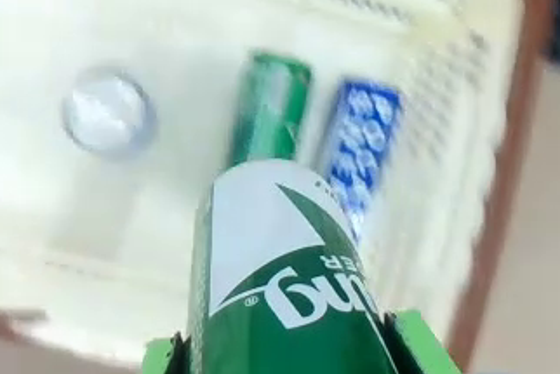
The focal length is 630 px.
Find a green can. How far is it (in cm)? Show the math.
Pixel: (272, 103)
Endpoints: (236, 108), (301, 121)
Size in the image = sqrt((301 - 236)**2 + (121 - 108)**2) = 66 px
Physical size ~ 4.9 cm
Depth = focal length * physical size / size in the image = 630 * 4.9 / 66 = 46.8 cm
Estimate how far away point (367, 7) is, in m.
0.472
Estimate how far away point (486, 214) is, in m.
0.326
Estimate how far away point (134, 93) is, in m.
0.367
